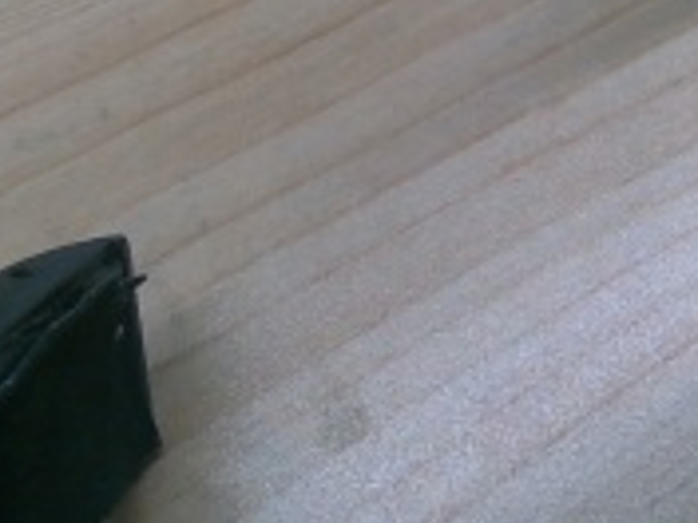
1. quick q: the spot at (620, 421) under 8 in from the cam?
Yes.
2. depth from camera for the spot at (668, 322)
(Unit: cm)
Roughly 9.7 cm.
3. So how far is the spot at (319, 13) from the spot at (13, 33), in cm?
Roughly 4.3 cm.
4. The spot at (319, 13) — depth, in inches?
Roughly 4.8 in.
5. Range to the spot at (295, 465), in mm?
Roughly 98 mm.
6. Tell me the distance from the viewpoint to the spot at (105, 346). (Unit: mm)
Roughly 82 mm.
